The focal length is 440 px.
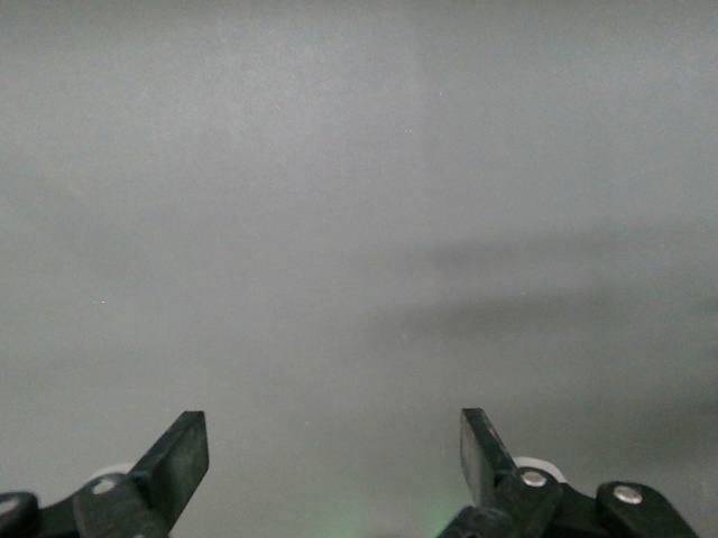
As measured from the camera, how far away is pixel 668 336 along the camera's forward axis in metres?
0.543

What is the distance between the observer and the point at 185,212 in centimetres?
52.2

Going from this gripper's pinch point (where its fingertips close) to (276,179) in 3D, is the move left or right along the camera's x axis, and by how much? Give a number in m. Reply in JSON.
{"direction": "left", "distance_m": 0.090}

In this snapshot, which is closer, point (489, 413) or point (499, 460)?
point (499, 460)

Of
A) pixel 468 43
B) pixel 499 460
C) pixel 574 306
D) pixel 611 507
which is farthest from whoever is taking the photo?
pixel 574 306

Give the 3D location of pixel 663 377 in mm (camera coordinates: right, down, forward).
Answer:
(390, 134, 558)

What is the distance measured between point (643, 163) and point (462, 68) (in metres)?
0.233

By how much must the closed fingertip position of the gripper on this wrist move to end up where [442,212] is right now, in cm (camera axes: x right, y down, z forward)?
(10.4, -13.5, 34.8)

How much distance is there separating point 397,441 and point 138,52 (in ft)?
1.877

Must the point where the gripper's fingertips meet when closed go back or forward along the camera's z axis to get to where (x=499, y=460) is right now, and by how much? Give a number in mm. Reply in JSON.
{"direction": "back", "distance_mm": 49}

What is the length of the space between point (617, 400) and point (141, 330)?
63.1 centimetres

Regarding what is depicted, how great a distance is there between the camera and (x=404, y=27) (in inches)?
18.19

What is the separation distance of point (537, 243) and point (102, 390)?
1.973 feet

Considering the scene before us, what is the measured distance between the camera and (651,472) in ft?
1.949

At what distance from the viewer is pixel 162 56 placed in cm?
47.7

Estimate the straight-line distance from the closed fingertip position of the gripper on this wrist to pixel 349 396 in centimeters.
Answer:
42.7

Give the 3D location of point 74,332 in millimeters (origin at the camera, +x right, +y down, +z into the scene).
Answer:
(-379, 77, 567)

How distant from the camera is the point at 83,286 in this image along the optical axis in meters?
0.550

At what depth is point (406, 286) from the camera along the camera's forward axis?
1.762 feet

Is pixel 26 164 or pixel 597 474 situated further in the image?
pixel 597 474

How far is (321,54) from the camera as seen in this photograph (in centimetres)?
47.2

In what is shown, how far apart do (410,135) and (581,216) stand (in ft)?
0.734

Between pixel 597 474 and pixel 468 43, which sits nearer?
pixel 468 43

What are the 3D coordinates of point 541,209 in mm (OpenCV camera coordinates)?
(209, -76, 507)

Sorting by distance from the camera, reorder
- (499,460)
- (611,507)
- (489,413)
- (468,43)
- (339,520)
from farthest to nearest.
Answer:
(339,520) → (489,413) → (468,43) → (499,460) → (611,507)

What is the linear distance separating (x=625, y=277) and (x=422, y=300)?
0.248 metres

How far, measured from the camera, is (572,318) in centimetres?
54.1
